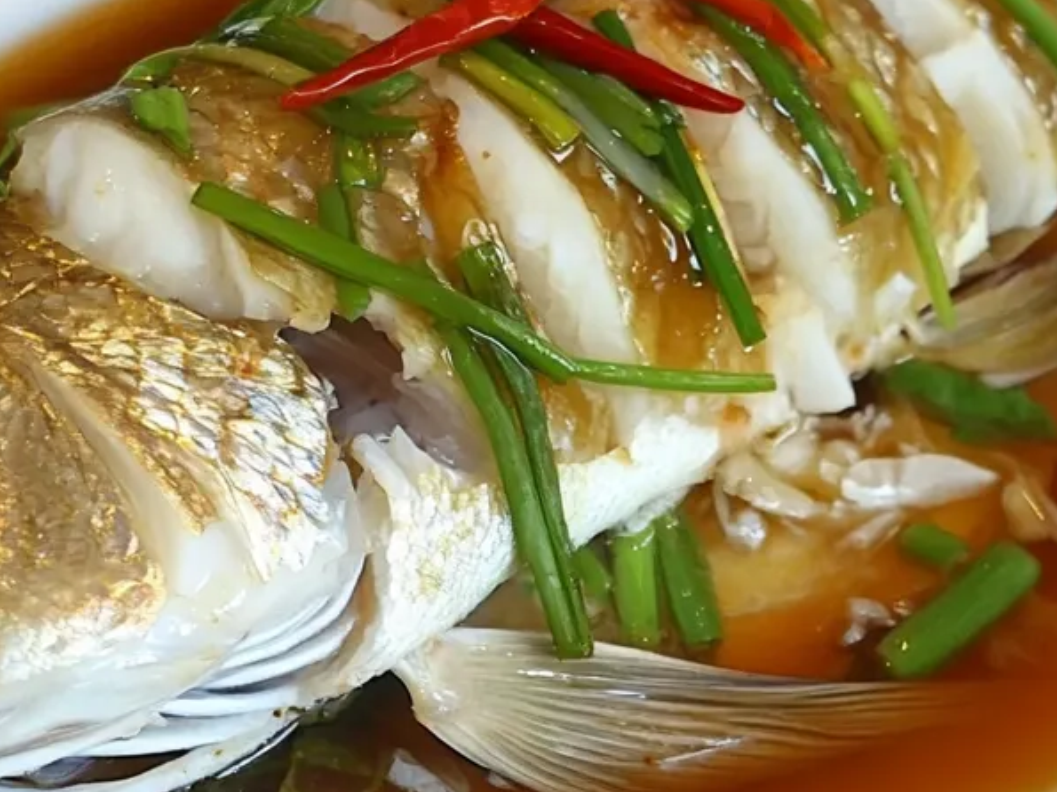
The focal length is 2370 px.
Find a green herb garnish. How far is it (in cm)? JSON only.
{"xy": [455, 302], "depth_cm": 37.3}
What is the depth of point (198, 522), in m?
0.354
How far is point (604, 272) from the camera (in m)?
0.393
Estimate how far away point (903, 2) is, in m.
0.454
